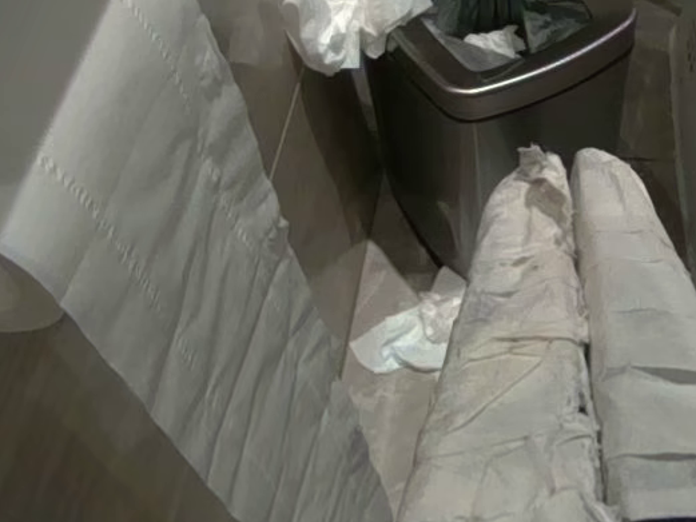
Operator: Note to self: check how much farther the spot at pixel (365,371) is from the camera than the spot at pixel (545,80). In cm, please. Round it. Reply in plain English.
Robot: The additional distance from the camera to the spot at pixel (365,371), beyond the spot at pixel (545,80), is 29 centimeters.
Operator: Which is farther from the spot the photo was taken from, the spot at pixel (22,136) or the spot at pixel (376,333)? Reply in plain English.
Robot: From the camera's viewpoint, the farther of the spot at pixel (22,136) and the spot at pixel (376,333) is the spot at pixel (376,333).
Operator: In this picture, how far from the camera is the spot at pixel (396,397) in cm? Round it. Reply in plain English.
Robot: In this image, the depth of the spot at pixel (396,397) is roughly 91 centimeters.
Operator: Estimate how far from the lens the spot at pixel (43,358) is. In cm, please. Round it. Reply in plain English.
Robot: The z-distance from the camera to the spot at pixel (43,358) is 37 centimeters.
